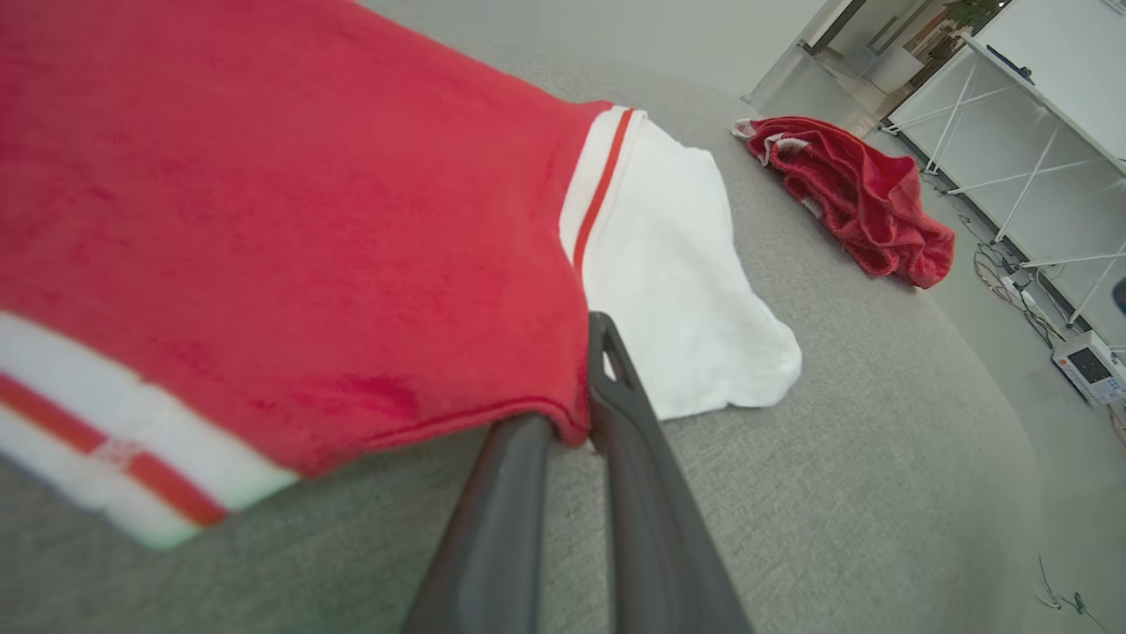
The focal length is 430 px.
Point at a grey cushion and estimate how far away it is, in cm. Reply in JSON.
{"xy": [866, 485], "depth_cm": 18.1}
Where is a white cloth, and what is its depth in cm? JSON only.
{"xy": [709, 342], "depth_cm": 15.5}
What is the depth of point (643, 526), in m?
0.061
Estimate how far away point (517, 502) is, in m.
0.062
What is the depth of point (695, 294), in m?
0.154
